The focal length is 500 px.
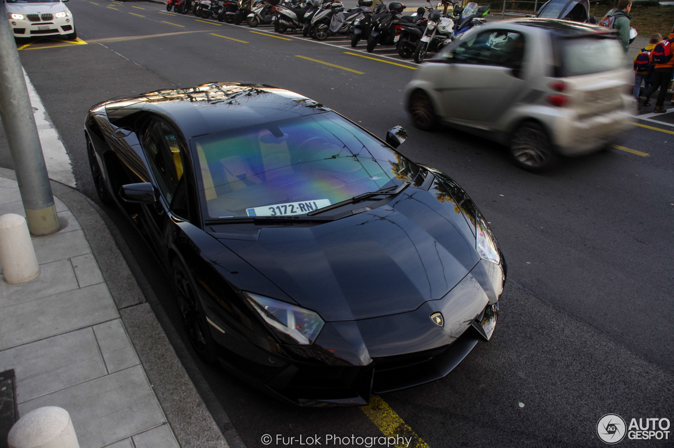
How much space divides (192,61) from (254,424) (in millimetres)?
12364

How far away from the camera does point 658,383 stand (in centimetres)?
303

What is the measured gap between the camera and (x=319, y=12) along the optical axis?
18609mm

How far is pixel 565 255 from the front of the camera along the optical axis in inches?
173

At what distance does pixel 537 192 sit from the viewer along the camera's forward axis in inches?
225

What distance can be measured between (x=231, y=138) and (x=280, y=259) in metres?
1.14

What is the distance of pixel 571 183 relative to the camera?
5926 mm

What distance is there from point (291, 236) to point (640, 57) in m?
9.78

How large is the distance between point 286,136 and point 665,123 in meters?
7.82

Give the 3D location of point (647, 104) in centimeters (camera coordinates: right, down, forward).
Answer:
(618, -237, 987)

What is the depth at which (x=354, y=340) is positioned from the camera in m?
2.50

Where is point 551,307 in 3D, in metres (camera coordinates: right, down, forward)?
(1.60, 0.63, 3.72)

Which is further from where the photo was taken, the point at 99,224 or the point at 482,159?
the point at 482,159

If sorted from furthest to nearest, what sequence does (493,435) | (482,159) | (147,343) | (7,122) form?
(482,159) > (7,122) > (147,343) > (493,435)

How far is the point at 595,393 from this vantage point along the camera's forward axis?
116 inches

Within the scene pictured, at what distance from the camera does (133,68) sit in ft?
40.7

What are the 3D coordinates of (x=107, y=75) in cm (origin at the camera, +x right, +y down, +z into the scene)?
(-540, -350, 1166)

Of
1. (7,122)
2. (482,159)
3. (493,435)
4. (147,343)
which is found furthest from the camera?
(482,159)

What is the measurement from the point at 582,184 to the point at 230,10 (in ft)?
72.5

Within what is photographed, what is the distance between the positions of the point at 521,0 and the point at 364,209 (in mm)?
26240

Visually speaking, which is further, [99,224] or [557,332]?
[99,224]

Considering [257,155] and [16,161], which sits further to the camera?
[16,161]

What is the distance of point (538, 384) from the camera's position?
3014 mm
